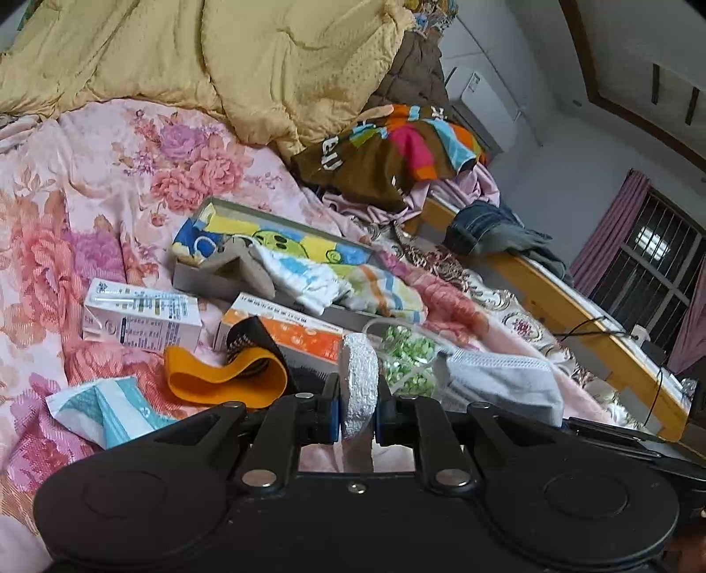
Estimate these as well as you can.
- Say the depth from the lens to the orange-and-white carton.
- 34 cm
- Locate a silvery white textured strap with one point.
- [360, 379]
